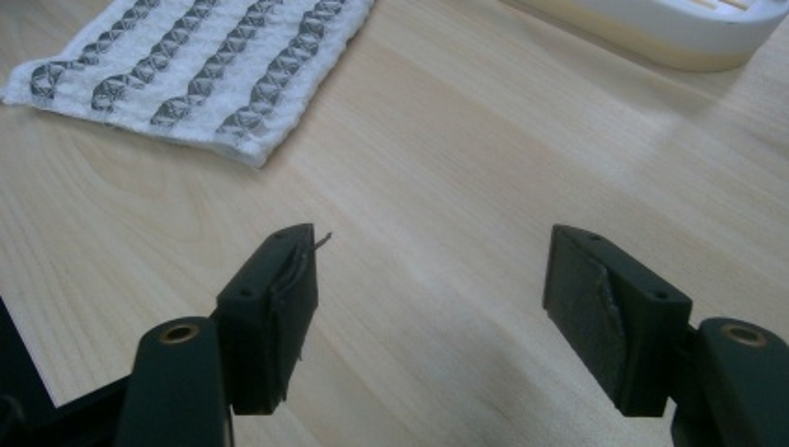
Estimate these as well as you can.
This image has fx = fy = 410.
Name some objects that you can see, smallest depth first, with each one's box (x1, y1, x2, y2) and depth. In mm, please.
white plastic tray: [504, 0, 789, 71]; 178 mm
white patterned cloth: [0, 0, 374, 168]; 187 mm

